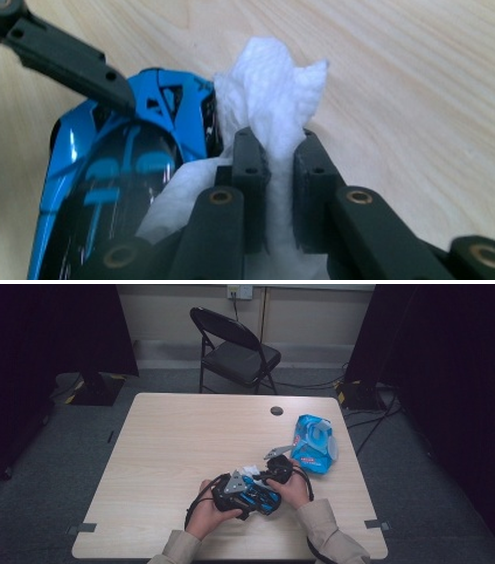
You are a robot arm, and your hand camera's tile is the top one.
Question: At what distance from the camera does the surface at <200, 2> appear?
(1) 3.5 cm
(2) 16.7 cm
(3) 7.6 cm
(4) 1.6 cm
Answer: (2) 16.7 cm

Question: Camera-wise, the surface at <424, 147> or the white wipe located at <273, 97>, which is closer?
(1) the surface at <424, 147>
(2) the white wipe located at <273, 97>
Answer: (2) the white wipe located at <273, 97>

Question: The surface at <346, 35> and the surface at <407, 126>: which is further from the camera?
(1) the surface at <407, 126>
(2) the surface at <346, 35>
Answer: (2) the surface at <346, 35>

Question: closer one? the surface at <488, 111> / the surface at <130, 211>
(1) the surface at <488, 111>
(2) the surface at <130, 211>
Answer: (2) the surface at <130, 211>

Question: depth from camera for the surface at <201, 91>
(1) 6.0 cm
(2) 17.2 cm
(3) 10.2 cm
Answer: (3) 10.2 cm

